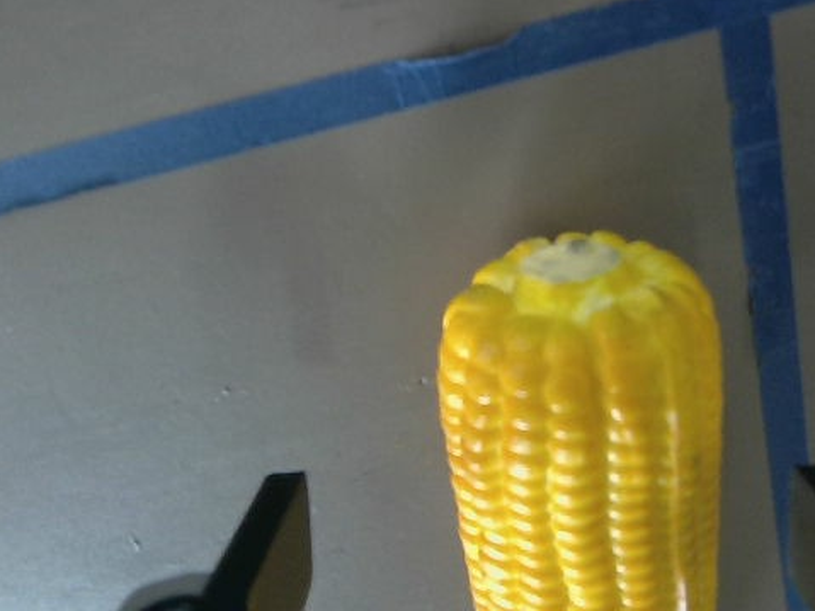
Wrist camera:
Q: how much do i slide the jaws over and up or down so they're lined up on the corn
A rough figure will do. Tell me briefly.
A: The offset is 3 millimetres right and 36 millimetres up.
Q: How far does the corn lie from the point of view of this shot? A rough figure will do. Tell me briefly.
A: About 123 millimetres from the camera.
